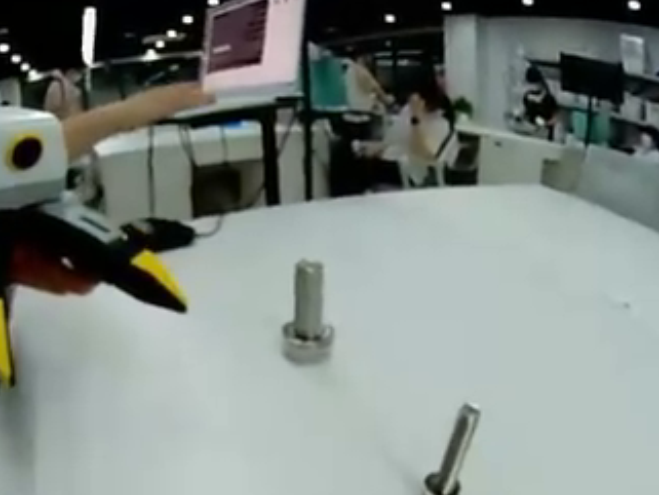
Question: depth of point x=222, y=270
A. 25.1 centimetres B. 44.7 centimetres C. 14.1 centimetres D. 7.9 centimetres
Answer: B. 44.7 centimetres

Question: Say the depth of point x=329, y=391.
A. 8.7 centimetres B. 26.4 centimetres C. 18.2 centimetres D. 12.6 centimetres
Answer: B. 26.4 centimetres

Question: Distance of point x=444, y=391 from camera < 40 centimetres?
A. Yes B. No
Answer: A. Yes

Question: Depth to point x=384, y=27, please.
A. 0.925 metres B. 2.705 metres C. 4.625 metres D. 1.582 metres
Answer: C. 4.625 metres

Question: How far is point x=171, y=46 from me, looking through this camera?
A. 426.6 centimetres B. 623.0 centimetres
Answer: A. 426.6 centimetres

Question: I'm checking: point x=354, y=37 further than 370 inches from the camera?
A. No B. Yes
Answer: A. No

